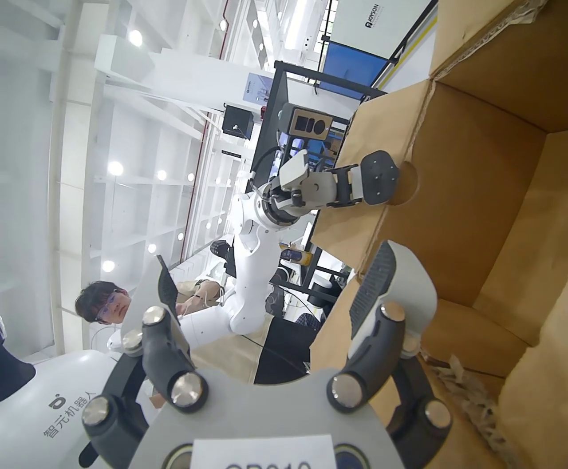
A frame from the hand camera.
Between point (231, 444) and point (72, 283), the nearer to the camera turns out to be point (231, 444).
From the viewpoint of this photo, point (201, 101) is 3.4 m away.
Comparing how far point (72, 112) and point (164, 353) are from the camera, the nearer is point (164, 353).
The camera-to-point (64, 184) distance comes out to 3.4 m.
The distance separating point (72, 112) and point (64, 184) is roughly 1.2 m.
